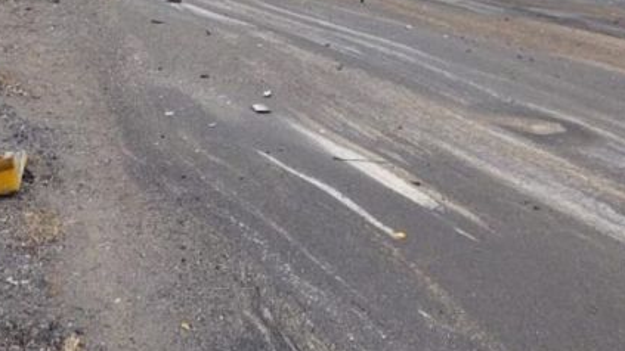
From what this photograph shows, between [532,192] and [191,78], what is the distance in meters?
4.09

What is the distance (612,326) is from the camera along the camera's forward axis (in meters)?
4.97

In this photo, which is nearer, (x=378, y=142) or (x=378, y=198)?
(x=378, y=198)

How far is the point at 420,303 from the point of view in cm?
519

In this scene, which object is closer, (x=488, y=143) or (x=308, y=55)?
(x=488, y=143)

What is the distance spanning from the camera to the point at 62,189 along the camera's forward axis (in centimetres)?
670

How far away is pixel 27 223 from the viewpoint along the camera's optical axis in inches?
240

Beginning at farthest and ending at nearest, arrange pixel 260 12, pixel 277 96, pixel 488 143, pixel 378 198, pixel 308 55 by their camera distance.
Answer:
pixel 260 12, pixel 308 55, pixel 277 96, pixel 488 143, pixel 378 198

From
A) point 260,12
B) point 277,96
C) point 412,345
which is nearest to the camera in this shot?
point 412,345

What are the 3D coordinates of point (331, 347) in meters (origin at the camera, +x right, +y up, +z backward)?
(0.08, -0.74, -4.73)

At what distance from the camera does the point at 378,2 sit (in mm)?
15011

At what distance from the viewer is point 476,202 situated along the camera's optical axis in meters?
6.62

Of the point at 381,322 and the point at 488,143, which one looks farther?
the point at 488,143

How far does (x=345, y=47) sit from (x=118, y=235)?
19.6 feet

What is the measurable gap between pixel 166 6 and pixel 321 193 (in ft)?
26.3

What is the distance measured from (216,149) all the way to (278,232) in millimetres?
1764

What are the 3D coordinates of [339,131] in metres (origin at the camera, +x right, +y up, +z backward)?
(0.20, 0.33, -8.19)

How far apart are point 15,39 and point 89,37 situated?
79 cm

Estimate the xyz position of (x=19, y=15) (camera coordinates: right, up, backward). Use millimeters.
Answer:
(-3625, 1986, -13277)

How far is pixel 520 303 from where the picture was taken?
520 cm

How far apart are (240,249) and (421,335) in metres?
1.32

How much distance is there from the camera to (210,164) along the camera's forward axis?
733 cm

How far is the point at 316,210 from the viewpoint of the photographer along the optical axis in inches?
254
